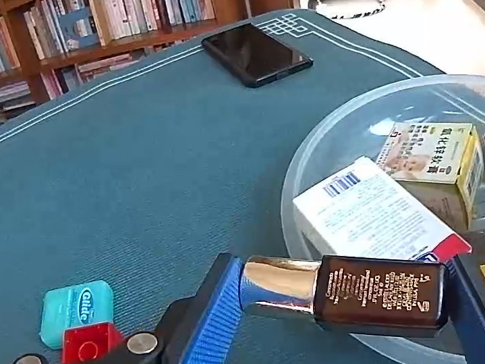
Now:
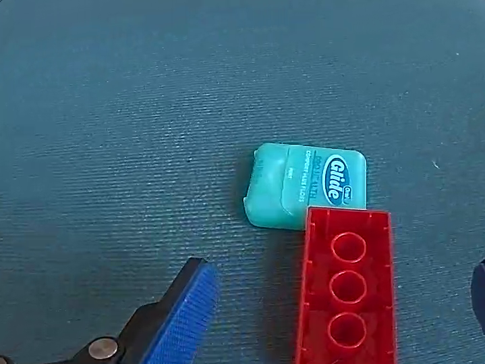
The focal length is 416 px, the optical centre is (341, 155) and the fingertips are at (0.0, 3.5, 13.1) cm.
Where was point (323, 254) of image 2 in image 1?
[76, 359]
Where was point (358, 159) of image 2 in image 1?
[101, 286]
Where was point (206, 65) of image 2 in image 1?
[32, 231]
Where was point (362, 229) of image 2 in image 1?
[95, 338]
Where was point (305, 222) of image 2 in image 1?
[64, 341]
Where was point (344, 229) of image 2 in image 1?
[85, 341]
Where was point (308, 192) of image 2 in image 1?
[69, 320]
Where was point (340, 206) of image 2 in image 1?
[85, 324]
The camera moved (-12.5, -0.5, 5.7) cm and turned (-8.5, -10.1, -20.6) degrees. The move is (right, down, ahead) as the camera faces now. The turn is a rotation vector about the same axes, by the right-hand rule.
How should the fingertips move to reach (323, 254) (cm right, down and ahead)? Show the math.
Same point in image 1: (76, 359)
Lens distortion: too large to triangulate
Depth ~ 14.4 cm
Right of the camera = (x - centre x) * depth / focal length = (323 - 341) * 14.4 / 416 = -0.6 cm
Down from the camera = (y - centre y) * depth / focal length = (254 - 155) * 14.4 / 416 = 3.4 cm
From the fingertips = (right, down, depth) - fingertips = (-0.6, 3.4, 14.4) - (0.0, 3.5, 13.1) = (-0.6, -0.1, 1.3) cm
Is that point where the fingertips would close? maybe
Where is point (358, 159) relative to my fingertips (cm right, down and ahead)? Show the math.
Same point in image 1: (101, 286)
Lens distortion: too large to triangulate
Depth ~ 18.2 cm
Right of the camera = (x - centre x) * depth / focal length = (358 - 341) * 18.2 / 416 = 0.7 cm
Down from the camera = (y - centre y) * depth / focal length = (159 - 155) * 18.2 / 416 = 0.2 cm
From the fingertips = (right, down, depth) - fingertips = (0.7, 0.2, 18.2) - (0.0, 3.5, 13.1) = (0.7, -3.3, 5.1) cm
Is that point where the fingertips would close? no
